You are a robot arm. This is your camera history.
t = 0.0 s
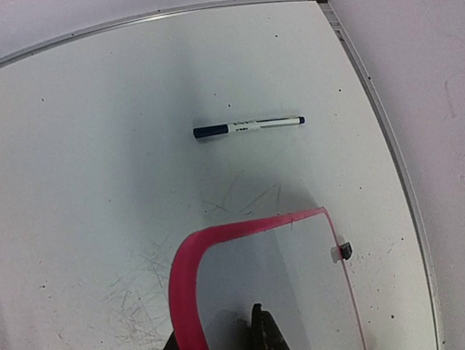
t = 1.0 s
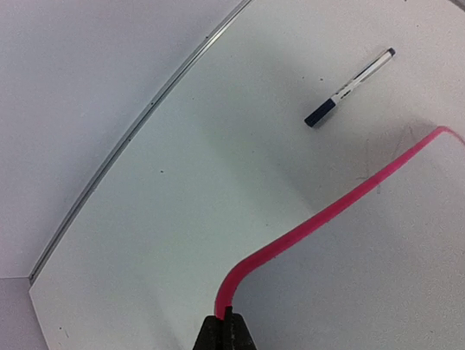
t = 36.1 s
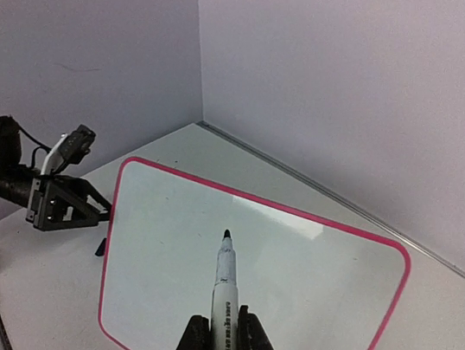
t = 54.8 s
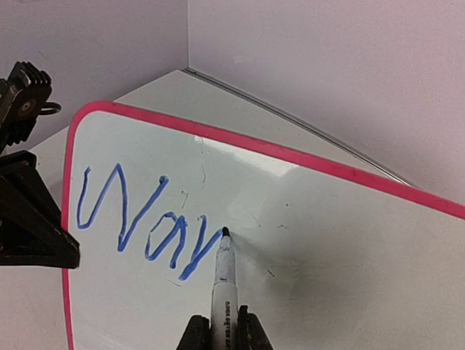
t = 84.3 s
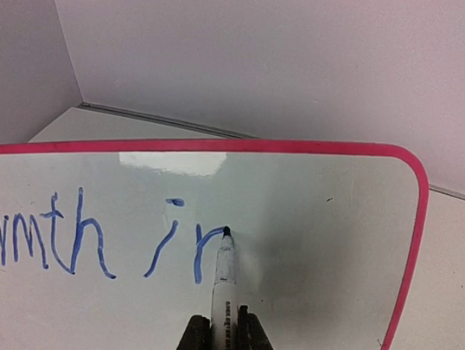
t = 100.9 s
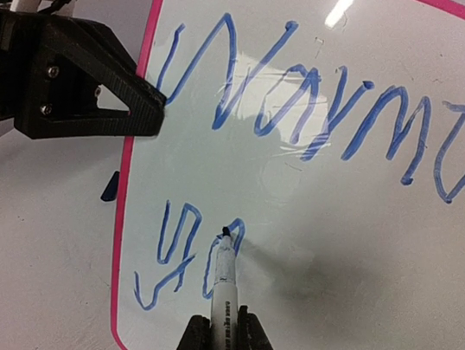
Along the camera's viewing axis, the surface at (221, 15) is 119 mm out.
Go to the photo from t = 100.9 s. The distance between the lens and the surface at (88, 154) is 390 mm.
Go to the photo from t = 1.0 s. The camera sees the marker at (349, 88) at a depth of 322 mm.
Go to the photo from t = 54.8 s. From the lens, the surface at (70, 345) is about 202 mm away.
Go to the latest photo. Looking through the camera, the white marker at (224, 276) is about 112 mm away.
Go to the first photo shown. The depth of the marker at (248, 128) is 365 mm.
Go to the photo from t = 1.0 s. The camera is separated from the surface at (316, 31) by 356 mm.
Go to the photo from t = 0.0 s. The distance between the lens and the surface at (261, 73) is 397 mm.
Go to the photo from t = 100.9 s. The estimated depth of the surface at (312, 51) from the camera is 109 mm.
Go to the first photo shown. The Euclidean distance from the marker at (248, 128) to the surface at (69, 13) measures 343 mm.
